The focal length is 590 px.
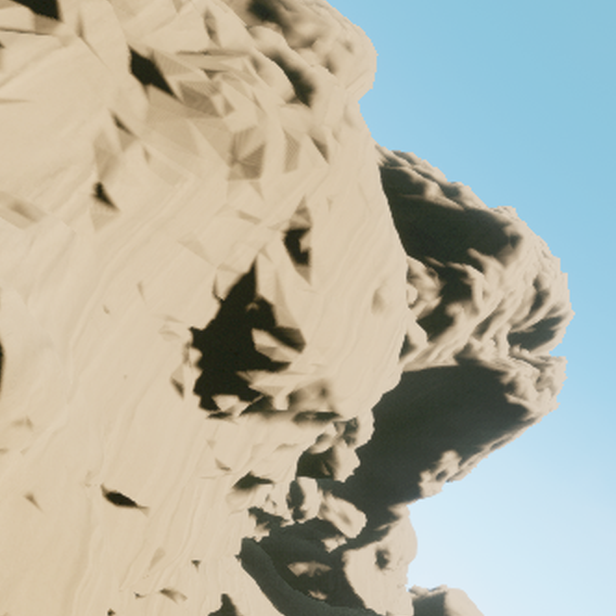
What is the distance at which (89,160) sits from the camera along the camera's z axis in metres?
14.3

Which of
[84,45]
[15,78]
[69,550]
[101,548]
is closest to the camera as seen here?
[69,550]

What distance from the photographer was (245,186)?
17728 mm

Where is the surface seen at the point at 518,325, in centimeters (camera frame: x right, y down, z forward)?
(1838, 156, 4950)

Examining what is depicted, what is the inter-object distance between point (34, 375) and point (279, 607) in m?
51.2

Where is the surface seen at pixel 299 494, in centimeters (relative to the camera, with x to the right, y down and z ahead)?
(-46, 1350, 4190)

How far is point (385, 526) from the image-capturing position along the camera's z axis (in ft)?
182

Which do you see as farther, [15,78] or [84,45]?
[84,45]

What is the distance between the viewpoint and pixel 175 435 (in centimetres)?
1790

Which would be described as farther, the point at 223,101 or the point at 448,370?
the point at 448,370

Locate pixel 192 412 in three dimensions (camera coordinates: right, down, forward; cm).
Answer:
(-340, 333, 1883)

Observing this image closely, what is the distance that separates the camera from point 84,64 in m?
16.8

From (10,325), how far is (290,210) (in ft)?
42.7

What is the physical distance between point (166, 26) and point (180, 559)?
1631cm

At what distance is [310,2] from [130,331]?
2606 cm

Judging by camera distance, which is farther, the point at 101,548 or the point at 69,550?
the point at 101,548

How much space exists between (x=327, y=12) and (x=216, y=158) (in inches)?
841

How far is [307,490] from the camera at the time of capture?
1648 inches

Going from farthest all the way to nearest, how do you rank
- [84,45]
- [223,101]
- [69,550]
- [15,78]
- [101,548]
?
[223,101], [84,45], [15,78], [101,548], [69,550]

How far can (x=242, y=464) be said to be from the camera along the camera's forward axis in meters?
21.0

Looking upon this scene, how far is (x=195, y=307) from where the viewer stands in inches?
719

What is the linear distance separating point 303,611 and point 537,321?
36296 millimetres

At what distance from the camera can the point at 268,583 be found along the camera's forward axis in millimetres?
56398
